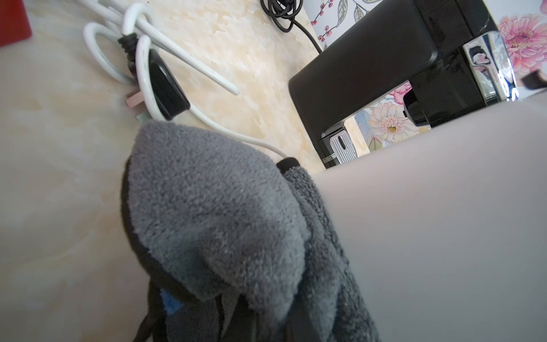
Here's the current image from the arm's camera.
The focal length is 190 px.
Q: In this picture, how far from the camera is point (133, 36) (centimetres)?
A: 12.9
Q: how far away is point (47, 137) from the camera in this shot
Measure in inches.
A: 4.5
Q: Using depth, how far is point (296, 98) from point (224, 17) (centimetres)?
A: 15.8
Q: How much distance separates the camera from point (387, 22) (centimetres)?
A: 24.6
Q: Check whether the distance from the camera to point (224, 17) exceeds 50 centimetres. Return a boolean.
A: False
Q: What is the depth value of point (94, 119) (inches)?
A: 5.3
